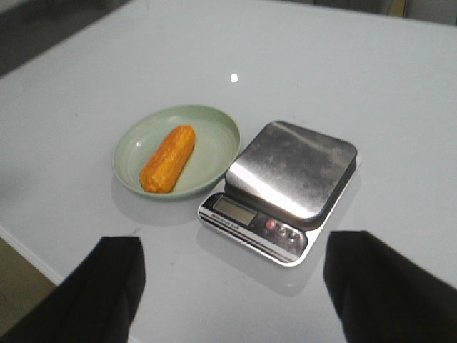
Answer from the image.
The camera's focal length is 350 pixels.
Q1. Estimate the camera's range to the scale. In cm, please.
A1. 42.6 cm

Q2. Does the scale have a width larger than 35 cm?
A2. no

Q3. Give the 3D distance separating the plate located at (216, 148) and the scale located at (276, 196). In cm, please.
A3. 15.6 cm

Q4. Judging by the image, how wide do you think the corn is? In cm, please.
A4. 4.4 cm

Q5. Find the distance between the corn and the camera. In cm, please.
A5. 47.0 cm

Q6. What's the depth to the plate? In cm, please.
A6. 54.7 cm

